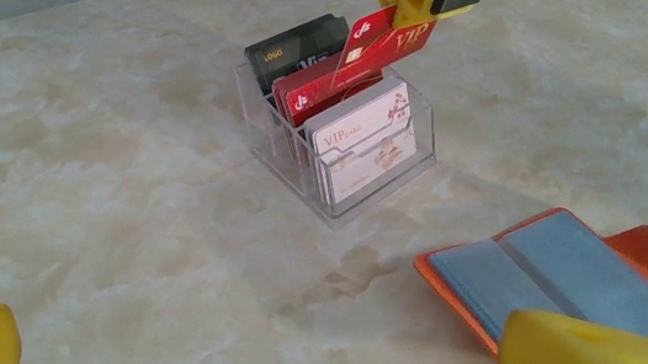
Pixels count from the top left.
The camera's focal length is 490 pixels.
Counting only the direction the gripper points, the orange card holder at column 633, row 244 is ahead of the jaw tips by 18 centimeters.
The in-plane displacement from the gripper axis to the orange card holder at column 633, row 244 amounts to 23 centimeters right and 11 centimeters down.
